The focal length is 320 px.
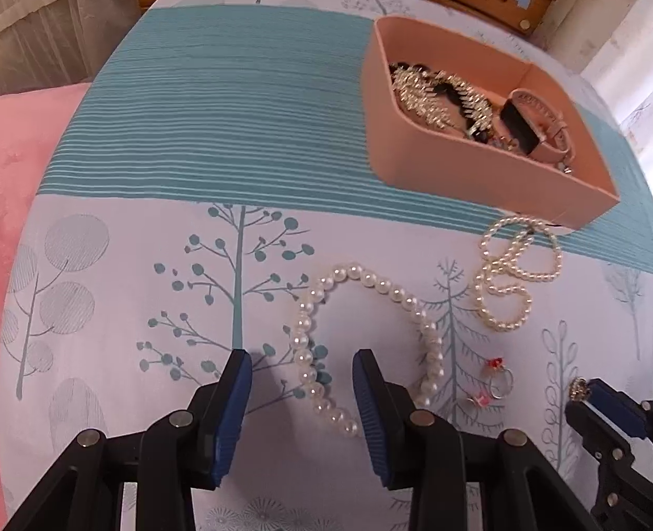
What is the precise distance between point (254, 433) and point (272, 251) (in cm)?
8.0

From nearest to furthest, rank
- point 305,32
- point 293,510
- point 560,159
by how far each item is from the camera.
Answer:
point 293,510 < point 560,159 < point 305,32

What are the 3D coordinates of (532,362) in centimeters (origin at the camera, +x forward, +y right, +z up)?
(14.9, 11.7, -5.4)

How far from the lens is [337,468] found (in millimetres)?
117

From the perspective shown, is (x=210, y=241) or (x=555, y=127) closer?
(x=210, y=241)

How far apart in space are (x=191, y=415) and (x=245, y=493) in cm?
6.3

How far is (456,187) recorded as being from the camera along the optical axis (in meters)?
0.163

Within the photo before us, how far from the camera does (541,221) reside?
184 millimetres

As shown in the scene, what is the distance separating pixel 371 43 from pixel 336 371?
189 mm

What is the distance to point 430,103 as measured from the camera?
17.1 cm

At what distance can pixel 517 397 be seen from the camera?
0.461 ft

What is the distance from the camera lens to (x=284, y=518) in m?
0.105

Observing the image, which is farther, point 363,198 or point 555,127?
point 555,127

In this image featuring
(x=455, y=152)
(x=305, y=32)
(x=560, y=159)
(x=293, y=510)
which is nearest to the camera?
(x=293, y=510)

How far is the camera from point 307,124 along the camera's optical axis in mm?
175

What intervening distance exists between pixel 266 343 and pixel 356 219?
7.3cm

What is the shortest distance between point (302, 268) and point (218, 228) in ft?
0.143

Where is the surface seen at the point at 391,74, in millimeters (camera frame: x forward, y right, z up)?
(182, 45, 125)

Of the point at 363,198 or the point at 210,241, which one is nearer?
the point at 210,241

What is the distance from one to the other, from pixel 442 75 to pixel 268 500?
26.7 centimetres

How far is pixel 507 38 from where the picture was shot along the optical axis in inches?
12.12

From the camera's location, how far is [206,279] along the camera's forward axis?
13.5cm

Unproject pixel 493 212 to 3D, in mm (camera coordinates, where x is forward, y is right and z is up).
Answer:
(177, 102, 32)
